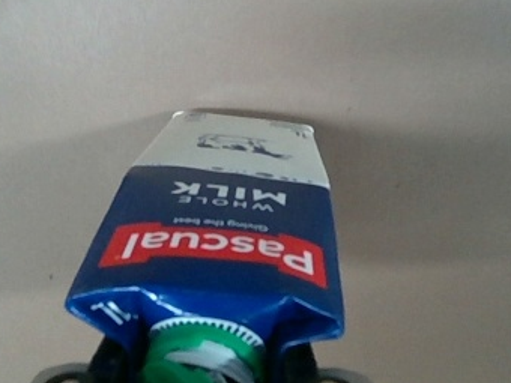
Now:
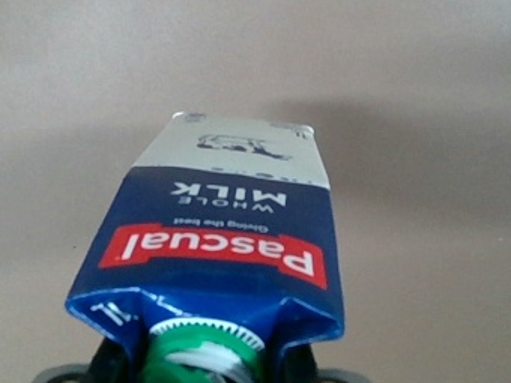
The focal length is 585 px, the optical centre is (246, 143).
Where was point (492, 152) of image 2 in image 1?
out of view
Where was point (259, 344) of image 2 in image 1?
moved
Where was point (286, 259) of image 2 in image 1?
moved
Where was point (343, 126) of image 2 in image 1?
[434, 116]
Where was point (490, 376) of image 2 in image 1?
out of view
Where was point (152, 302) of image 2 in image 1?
moved
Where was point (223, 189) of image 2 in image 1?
moved
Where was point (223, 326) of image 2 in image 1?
moved
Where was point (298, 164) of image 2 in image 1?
moved
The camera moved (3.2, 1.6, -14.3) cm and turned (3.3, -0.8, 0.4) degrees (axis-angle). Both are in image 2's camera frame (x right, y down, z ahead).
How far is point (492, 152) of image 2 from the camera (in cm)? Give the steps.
In image 1: out of view, so can't triangulate
Depth ≈ 46.1 cm
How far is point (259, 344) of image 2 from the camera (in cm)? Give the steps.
In image 1: it moved, so can't triangulate
Depth ≈ 13.2 cm
